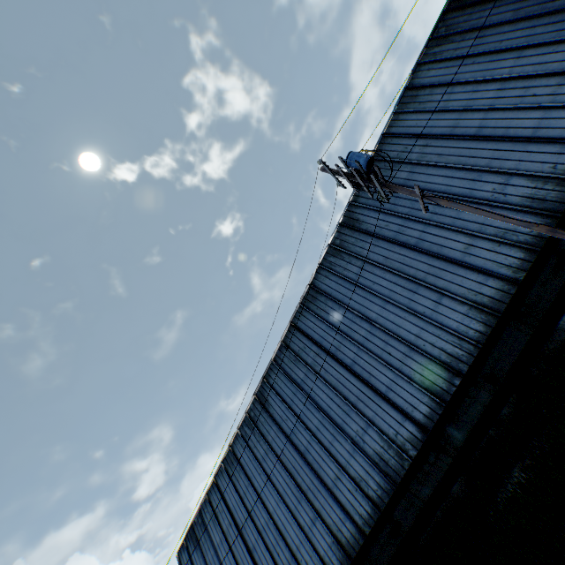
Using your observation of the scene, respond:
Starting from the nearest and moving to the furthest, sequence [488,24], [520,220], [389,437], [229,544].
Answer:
[520,220] → [389,437] → [488,24] → [229,544]

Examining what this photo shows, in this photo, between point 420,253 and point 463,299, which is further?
point 420,253

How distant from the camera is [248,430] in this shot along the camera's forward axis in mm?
19406

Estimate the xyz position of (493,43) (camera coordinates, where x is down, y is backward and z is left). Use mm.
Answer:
(-11709, -13852, -10367)

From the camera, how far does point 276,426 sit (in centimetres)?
1783

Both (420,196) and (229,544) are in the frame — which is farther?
(229,544)

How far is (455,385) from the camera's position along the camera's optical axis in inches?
468

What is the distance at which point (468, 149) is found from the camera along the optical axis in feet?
44.6

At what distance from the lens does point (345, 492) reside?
14.0m

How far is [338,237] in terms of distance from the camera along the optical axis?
17734mm

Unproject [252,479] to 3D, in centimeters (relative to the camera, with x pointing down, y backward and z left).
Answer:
(1271, -1820, 191)

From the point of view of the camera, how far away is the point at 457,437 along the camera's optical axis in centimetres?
1160

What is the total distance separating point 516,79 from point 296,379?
1871 centimetres

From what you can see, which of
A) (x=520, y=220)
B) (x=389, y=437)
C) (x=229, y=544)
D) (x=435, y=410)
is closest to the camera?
(x=520, y=220)

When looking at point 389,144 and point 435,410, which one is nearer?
point 435,410

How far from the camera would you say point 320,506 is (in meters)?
14.7

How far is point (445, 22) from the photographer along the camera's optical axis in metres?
15.9

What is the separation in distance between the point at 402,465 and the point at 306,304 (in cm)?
963

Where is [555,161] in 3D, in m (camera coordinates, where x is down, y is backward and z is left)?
(-4.79, -11.23, -10.87)

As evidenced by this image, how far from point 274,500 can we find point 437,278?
15675 millimetres

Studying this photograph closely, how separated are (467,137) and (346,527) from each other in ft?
64.7

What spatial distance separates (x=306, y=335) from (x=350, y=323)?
304 cm

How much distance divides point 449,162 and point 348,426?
564 inches
